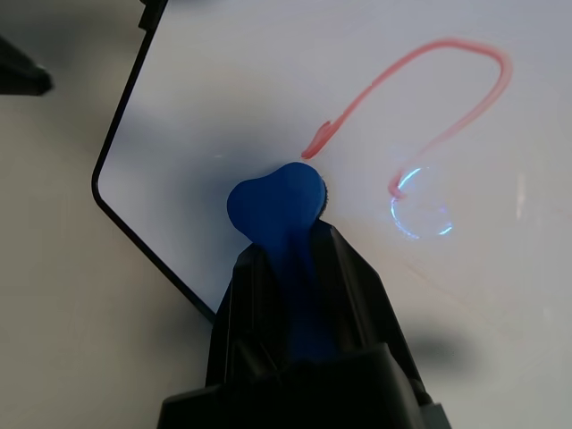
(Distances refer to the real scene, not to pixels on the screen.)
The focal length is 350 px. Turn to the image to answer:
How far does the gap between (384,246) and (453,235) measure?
25 millimetres

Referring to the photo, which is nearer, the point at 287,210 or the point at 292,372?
the point at 292,372

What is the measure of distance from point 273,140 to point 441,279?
84 millimetres

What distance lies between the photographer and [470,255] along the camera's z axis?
0.415 ft

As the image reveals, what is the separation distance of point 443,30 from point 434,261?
0.270ft

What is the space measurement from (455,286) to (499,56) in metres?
0.082

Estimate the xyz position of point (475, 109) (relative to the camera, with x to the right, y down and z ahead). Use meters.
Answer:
(0.068, -0.037, 0.122)

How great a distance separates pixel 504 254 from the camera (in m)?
0.123

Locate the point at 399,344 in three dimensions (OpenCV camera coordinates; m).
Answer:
(0.027, 0.030, 0.080)

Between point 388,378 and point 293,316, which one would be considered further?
point 293,316

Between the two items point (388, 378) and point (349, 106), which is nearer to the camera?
point (388, 378)

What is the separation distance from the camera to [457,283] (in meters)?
0.129

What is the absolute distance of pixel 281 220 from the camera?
0.124 meters

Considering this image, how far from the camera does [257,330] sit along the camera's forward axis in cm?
8.8

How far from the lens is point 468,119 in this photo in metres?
0.123

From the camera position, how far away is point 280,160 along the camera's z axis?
5.66 inches

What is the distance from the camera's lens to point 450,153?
126mm
